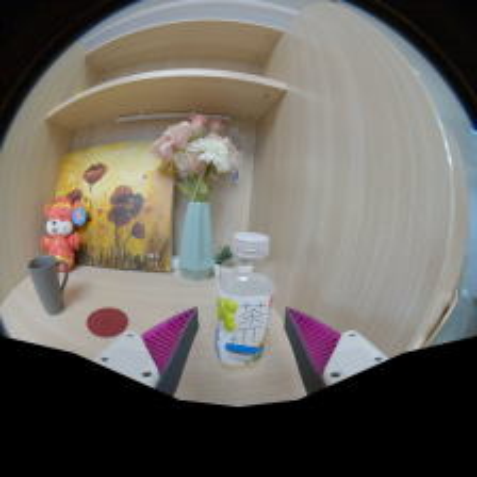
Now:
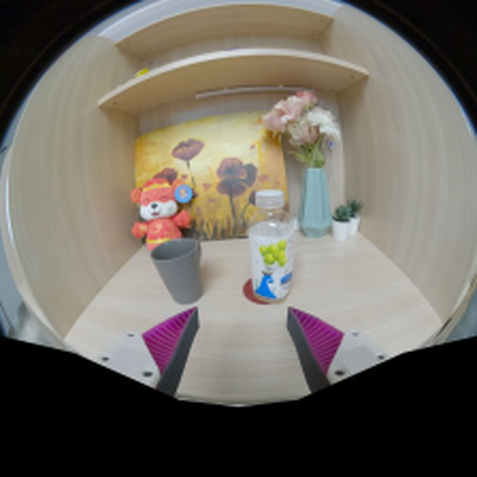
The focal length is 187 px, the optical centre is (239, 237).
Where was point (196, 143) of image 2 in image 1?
[102, 168]
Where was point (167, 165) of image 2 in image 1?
[77, 185]
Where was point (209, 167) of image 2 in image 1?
[105, 193]
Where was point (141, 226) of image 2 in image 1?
[46, 240]
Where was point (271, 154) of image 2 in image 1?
[161, 185]
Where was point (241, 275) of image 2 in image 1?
[97, 303]
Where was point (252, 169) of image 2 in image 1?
[139, 199]
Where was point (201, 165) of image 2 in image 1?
[100, 190]
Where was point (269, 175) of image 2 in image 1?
[154, 207]
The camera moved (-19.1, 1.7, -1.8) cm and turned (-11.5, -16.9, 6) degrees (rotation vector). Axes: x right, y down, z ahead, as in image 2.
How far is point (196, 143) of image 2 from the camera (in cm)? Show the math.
In image 1: (102, 168)
Lens distortion: too large to triangulate
Estimated depth ~ 52.1 cm
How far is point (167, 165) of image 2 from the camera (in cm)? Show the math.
In image 1: (77, 185)
Lens distortion: too large to triangulate
Estimated depth ~ 54.1 cm
